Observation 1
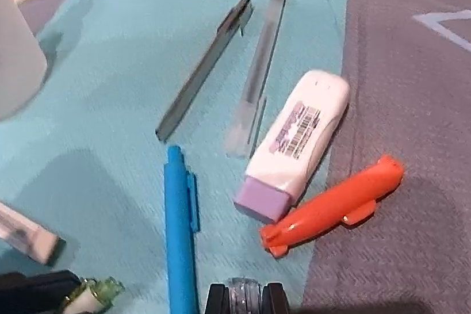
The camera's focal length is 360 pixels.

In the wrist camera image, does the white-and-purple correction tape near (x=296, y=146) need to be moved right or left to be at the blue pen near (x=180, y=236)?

Left.

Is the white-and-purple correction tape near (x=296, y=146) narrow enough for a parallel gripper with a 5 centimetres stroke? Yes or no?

Yes.

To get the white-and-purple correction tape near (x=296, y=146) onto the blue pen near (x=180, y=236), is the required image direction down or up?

Down.

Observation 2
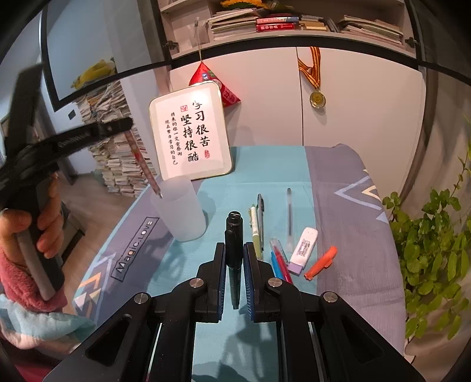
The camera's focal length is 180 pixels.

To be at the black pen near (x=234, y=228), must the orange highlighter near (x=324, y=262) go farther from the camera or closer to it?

Closer.

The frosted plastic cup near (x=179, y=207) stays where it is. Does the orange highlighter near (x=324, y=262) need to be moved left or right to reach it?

Left.

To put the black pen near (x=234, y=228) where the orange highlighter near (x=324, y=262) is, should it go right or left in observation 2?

Right.

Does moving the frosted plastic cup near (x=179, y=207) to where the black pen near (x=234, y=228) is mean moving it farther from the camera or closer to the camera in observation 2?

Closer.

